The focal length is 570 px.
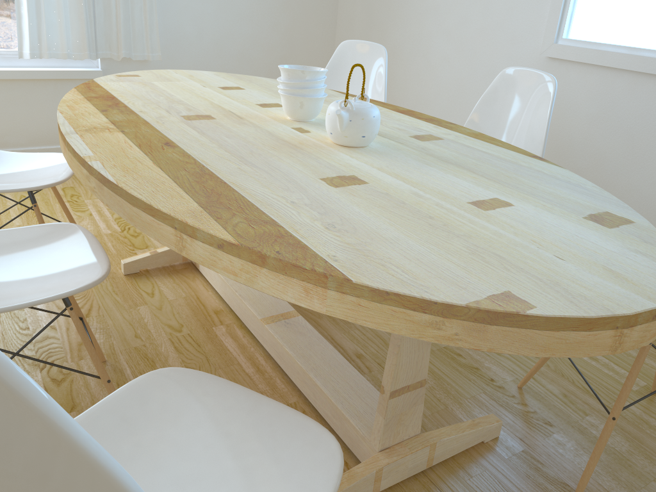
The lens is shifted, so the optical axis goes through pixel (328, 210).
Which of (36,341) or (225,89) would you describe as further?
(225,89)

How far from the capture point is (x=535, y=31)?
2827 mm

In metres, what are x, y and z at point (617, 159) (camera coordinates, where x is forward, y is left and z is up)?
(2.55, -1.31, 0.23)

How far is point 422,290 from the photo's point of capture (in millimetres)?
791

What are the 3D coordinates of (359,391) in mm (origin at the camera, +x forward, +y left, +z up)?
(1546, -86, -495)

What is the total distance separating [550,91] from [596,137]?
2.48ft

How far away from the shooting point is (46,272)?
4.26 ft

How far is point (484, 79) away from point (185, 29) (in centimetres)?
192

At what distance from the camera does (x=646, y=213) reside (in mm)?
2477

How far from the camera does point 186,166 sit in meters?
1.22

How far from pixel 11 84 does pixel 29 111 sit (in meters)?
0.18

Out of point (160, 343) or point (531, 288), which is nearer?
point (531, 288)

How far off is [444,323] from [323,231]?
27 cm

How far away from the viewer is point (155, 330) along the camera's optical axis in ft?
6.23

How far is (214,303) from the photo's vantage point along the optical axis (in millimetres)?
2089

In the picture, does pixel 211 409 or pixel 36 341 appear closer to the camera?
pixel 211 409

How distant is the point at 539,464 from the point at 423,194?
2.75 feet

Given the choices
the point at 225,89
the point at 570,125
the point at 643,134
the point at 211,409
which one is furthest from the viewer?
the point at 570,125

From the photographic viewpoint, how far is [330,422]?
1527 millimetres

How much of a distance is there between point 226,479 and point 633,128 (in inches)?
92.6

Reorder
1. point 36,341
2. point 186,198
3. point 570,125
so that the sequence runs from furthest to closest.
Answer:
point 570,125, point 36,341, point 186,198

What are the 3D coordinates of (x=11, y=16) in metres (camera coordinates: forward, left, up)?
(3.21, 1.79, 1.10)

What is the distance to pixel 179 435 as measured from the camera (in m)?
0.87
